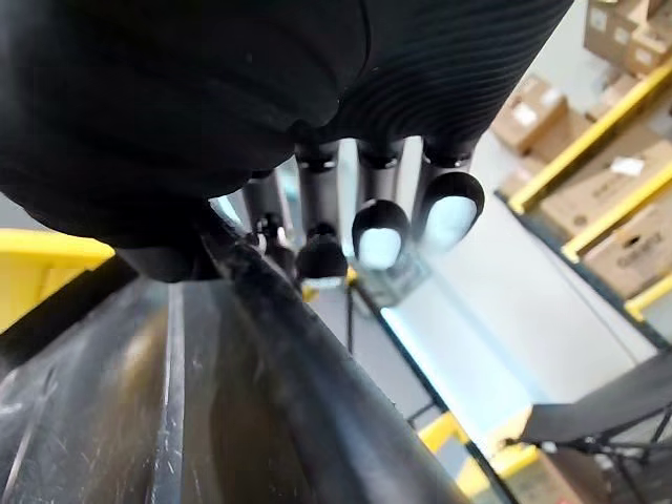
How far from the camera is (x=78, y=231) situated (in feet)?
0.252

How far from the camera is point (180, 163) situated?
6.3cm

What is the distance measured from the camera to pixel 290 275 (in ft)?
0.460

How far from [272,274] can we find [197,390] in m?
0.036

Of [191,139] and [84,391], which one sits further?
[84,391]

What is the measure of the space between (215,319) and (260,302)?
1.8 cm

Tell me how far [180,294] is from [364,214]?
71 mm

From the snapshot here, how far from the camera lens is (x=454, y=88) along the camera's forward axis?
8.2cm

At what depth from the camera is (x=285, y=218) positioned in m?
0.148

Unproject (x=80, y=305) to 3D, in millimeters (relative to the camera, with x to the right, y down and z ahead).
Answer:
(-129, 22, 165)

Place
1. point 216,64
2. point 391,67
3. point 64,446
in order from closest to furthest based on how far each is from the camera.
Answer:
point 216,64, point 391,67, point 64,446

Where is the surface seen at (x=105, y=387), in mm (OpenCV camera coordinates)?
(-81, 45, 115)

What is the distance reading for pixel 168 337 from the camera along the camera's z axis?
0.103 metres

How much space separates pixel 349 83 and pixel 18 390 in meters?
0.193

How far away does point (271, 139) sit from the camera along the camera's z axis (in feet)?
0.224

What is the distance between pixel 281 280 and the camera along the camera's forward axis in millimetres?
83

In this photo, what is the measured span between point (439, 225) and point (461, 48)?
0.191 ft

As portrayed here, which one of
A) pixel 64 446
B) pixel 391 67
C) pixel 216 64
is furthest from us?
pixel 64 446

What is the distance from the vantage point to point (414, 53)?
2.76 inches

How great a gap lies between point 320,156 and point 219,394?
87 millimetres

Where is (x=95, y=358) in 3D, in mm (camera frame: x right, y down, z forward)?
(-97, 39, 132)

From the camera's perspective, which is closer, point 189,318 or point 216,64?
point 216,64

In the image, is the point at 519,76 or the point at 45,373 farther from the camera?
the point at 45,373
